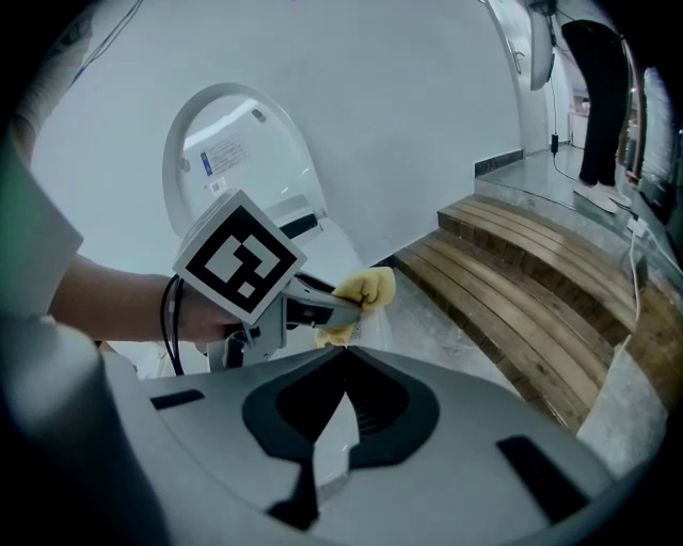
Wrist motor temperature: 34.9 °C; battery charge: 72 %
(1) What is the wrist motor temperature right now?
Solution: The wrist motor temperature is 34.9 °C.
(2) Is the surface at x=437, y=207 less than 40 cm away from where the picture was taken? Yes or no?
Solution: No.
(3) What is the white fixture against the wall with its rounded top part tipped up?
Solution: A toilet.
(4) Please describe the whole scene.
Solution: A wide, round camera view shows a white toilet with its lid up against a pale wall, and an arm beside a gripper device that holds something soft and yellow. Wooden steps lead up on the right to a shiny floor, where someone in dark trousers and pale shoes is standing. The grey and black parts of another gripper fill the bottom of the view.
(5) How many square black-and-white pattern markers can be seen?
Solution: There is one black-and-white pattern marker.
